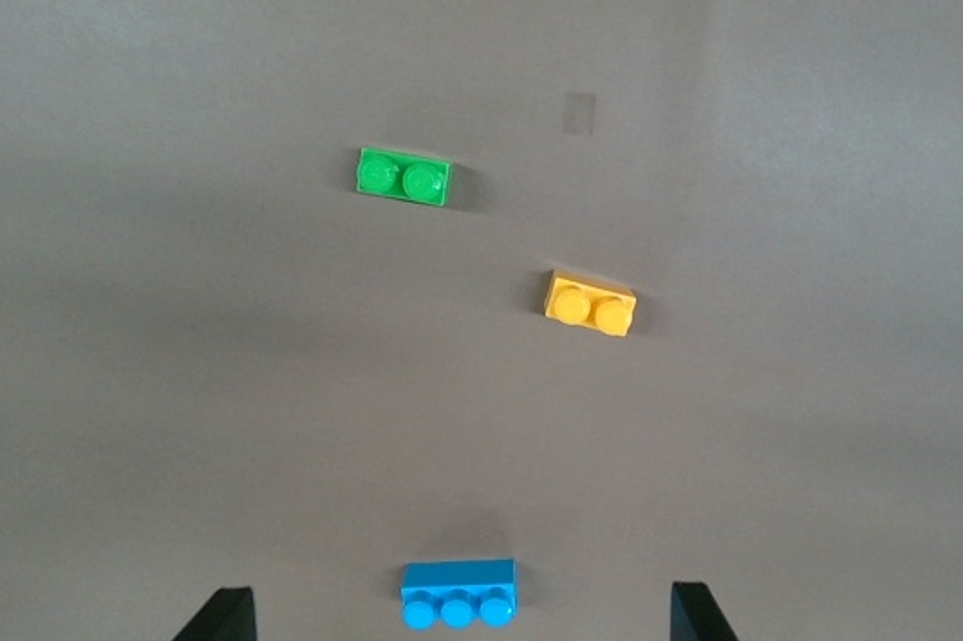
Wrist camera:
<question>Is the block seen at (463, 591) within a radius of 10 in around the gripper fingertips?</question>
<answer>no</answer>
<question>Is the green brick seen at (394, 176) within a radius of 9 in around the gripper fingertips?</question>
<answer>no</answer>
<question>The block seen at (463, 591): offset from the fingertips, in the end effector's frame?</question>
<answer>left: 1.2 in / down: 7.4 in / forward: 15.8 in</answer>
